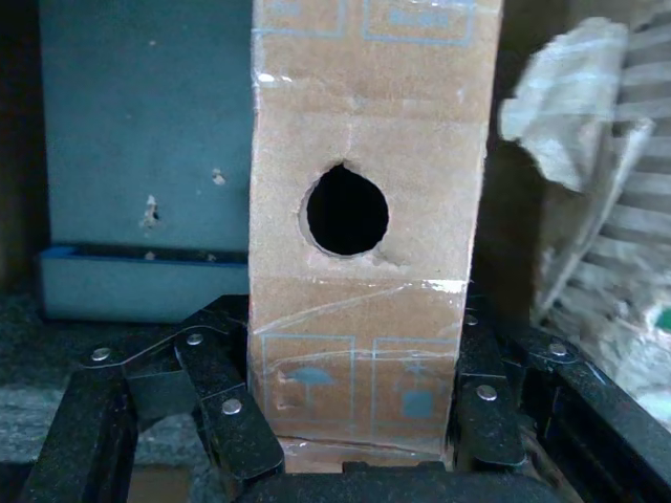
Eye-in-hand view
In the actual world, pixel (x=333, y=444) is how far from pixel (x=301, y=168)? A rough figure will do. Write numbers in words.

Seven centimetres.

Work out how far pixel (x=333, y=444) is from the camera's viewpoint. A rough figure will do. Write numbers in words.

Eleven centimetres.

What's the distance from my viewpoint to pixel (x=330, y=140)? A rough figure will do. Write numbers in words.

Nine centimetres.

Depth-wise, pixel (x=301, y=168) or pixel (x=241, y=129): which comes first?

Pixel (x=301, y=168).

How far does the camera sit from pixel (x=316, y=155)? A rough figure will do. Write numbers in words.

Nine centimetres.

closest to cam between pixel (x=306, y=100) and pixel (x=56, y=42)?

Pixel (x=306, y=100).

